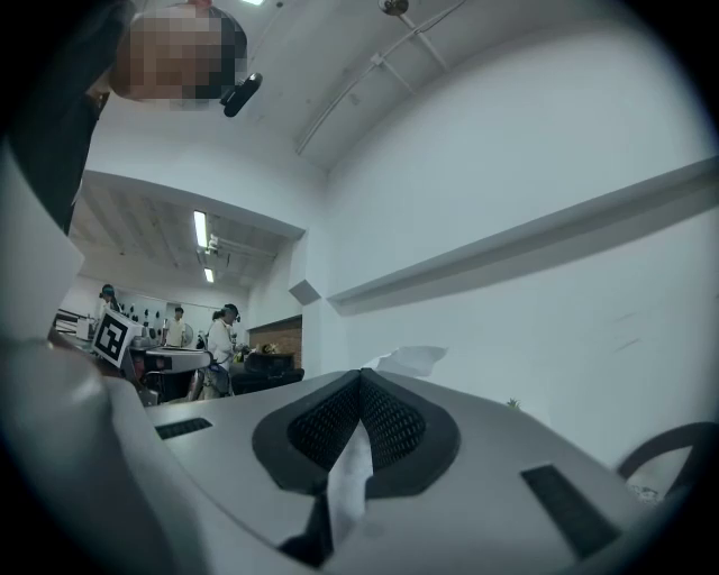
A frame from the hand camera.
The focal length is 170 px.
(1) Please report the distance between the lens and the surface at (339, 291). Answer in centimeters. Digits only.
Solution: 123.3
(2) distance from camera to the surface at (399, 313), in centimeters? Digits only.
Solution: 100.7
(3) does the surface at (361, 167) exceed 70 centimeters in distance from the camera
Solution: yes
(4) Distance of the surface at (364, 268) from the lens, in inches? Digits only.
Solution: 42.0
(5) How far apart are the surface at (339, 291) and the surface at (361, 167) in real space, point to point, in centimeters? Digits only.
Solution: 112.1
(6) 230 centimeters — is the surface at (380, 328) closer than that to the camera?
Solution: yes
